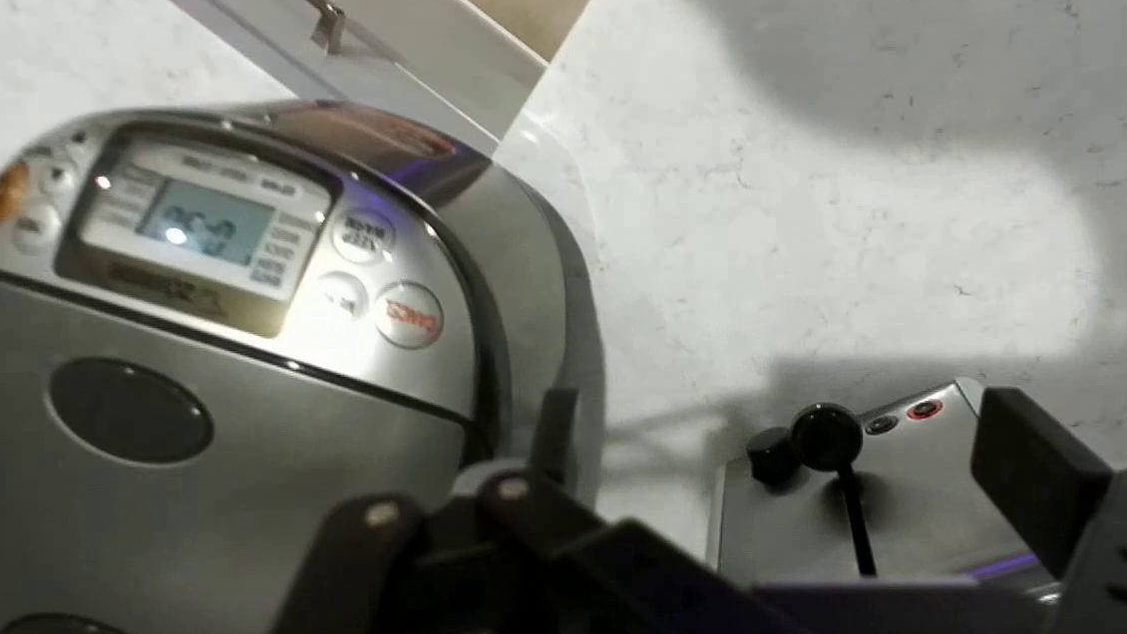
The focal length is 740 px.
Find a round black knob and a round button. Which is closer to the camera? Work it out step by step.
Round black knob: pixel (825, 437), depth ≈ 33.5 cm
Round button: pixel (406, 312), depth ≈ 25.1 cm
Depths: 25.1 < 33.5
Closer: round button
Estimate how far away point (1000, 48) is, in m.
0.345
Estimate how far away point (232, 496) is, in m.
0.252
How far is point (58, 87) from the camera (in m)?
0.411
